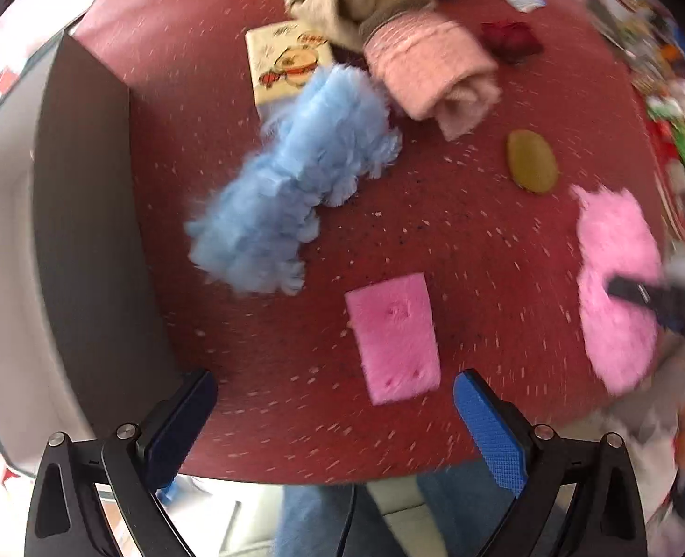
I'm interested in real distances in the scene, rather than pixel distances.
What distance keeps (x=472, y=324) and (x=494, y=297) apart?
0.03m

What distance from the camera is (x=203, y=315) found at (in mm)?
174

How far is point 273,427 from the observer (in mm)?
180

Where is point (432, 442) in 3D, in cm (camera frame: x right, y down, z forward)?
(6.9, 12.4, 18.7)

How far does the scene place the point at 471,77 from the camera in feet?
0.37

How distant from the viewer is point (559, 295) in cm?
18.7

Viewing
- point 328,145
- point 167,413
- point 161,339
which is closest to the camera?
point 167,413

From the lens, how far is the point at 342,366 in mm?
180

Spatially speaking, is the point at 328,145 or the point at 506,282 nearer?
the point at 328,145

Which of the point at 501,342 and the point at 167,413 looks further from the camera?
the point at 501,342

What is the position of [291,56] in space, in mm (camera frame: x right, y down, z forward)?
(-32, -146, 146)

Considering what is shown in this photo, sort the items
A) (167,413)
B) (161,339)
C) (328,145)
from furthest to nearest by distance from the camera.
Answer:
(161,339)
(328,145)
(167,413)

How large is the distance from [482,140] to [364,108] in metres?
0.10

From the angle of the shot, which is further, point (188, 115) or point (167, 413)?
point (188, 115)

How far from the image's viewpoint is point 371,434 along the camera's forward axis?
0.602 feet

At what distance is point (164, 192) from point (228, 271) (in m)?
0.08

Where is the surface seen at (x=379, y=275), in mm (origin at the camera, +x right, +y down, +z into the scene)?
(23, -2, 178)

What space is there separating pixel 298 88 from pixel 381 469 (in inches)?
10.73

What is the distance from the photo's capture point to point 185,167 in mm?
167

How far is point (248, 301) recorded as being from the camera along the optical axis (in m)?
0.17

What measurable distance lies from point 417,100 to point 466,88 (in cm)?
2.9

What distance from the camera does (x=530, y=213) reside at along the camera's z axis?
182mm

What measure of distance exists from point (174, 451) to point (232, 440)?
0.452 ft
